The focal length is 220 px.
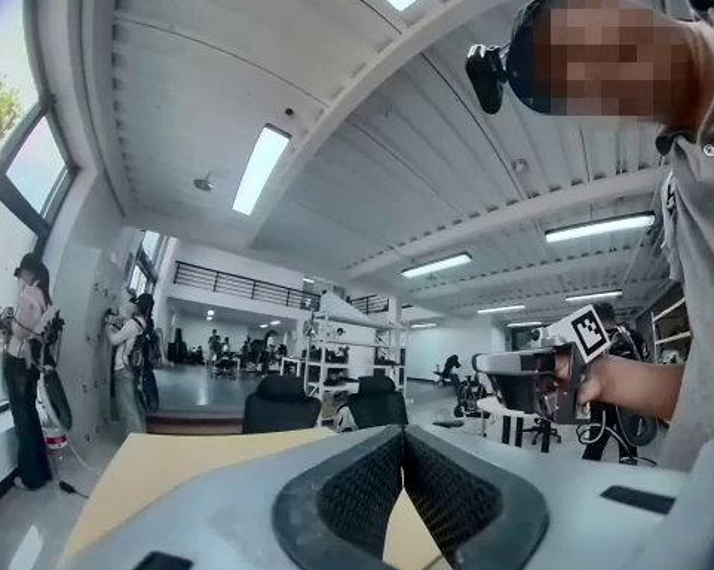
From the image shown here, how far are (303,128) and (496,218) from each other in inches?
85.20

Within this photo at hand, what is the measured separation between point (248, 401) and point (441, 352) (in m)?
4.449

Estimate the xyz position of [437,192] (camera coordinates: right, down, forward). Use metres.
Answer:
(0.815, -1.007, 2.225)

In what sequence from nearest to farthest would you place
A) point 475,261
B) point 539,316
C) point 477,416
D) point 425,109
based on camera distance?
1. point 425,109
2. point 477,416
3. point 475,261
4. point 539,316

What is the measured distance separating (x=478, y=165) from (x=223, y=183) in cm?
263.1

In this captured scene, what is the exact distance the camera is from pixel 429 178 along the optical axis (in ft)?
6.786

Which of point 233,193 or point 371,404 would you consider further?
point 233,193

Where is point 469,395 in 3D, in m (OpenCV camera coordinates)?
(1.546, 1.536, 2.611)

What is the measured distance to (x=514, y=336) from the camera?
4497 millimetres

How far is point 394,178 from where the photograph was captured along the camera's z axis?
2.157 m

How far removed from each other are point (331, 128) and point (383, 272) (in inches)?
119.94

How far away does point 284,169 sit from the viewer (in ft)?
6.624

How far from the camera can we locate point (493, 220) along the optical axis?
90.10 inches

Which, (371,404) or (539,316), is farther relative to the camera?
(539,316)

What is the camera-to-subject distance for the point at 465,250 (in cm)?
322.2

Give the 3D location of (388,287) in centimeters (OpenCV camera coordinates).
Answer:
(66.5, 4.1, 479.4)

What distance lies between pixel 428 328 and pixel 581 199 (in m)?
4.137

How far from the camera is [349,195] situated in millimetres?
2479

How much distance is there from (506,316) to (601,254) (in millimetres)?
2599

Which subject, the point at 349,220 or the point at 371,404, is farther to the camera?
the point at 349,220

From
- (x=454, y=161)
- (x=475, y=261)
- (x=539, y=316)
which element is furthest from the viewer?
(x=539, y=316)

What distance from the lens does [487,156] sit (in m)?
1.652

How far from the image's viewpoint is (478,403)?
6.198ft
